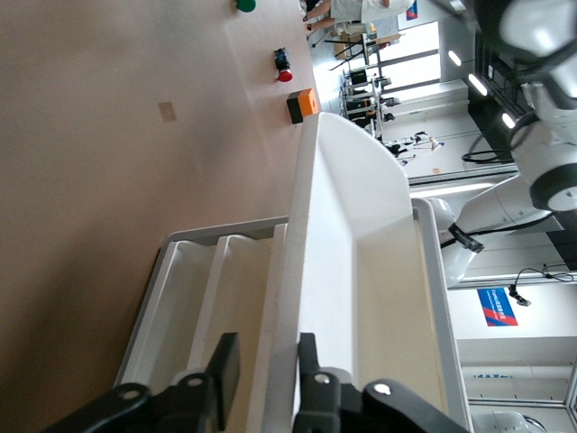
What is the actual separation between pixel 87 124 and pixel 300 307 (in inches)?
11.12

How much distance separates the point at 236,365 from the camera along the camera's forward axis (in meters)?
0.157

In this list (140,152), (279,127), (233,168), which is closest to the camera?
(140,152)

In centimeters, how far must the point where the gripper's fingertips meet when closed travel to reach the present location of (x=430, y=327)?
15.6

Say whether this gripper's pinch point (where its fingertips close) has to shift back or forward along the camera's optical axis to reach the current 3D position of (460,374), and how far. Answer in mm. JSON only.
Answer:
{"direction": "forward", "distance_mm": 62}

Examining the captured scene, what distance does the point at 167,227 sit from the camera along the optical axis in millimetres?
411

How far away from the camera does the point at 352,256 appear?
0.325m

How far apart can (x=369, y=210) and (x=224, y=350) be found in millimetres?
214

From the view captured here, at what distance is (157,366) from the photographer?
1.087ft

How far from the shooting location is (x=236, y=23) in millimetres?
696

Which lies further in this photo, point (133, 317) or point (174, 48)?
point (174, 48)

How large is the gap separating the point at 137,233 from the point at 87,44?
0.615ft

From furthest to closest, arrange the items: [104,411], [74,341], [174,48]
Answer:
[174,48]
[74,341]
[104,411]

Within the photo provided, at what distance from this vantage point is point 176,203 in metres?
0.434

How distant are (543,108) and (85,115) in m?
0.574

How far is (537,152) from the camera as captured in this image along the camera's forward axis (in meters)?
0.577

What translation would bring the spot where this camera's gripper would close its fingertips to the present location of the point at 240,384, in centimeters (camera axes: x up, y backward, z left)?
(-7.2, -12.0, 3.1)

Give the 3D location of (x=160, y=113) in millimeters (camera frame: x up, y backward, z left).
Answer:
(132, -427, 160)

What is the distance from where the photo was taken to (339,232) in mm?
307

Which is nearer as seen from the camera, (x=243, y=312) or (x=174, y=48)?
(x=243, y=312)

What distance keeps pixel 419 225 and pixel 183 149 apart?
31.4 centimetres

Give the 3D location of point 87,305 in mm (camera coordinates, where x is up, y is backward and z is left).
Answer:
(-73, -297, 174)

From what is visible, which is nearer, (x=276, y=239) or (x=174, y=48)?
(x=276, y=239)

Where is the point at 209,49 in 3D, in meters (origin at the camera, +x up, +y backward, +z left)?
(0.281, -0.569, 0.134)

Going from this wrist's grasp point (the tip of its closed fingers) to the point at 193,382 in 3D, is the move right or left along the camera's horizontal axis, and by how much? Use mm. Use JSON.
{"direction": "left", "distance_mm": 23}

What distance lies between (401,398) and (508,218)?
0.745 m

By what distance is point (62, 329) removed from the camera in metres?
0.272
